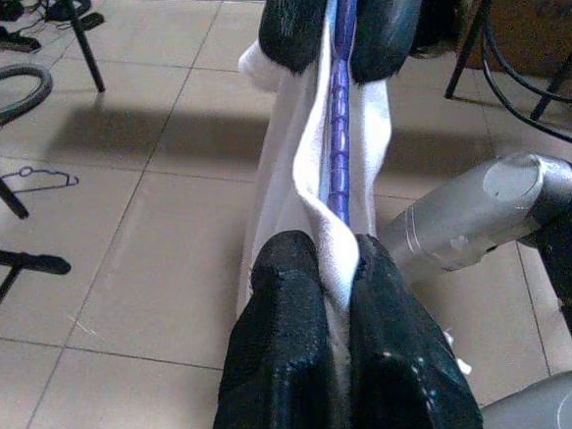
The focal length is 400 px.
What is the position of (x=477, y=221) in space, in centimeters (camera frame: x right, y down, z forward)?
(20.2, 0.7, 41.3)

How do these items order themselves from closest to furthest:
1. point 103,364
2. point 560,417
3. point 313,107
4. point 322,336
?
point 322,336, point 313,107, point 560,417, point 103,364

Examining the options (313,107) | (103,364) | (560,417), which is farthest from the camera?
(103,364)

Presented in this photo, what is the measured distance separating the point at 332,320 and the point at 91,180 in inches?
49.81

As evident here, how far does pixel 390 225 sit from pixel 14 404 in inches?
34.57

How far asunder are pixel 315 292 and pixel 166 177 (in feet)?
3.981

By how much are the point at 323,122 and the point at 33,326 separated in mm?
1068

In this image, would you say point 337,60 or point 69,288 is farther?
point 69,288

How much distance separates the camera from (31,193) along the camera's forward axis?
1.145 metres

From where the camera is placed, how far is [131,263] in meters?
1.041

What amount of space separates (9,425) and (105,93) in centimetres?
105.1

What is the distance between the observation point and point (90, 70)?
1.350 metres

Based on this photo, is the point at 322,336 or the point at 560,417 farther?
the point at 560,417

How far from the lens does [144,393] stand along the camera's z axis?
0.865 metres

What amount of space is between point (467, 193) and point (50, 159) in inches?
48.30

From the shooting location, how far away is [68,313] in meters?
0.952

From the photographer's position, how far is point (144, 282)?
1013 mm

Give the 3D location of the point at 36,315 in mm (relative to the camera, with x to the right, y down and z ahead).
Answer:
(-594, 242, 945)

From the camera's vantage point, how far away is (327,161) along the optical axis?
0.298ft

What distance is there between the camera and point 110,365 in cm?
89.2

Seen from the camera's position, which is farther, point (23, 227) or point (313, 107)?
point (23, 227)

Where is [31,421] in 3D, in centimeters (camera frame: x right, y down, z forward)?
(-53.3, 43.5, 82.9)

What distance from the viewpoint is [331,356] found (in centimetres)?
6.5
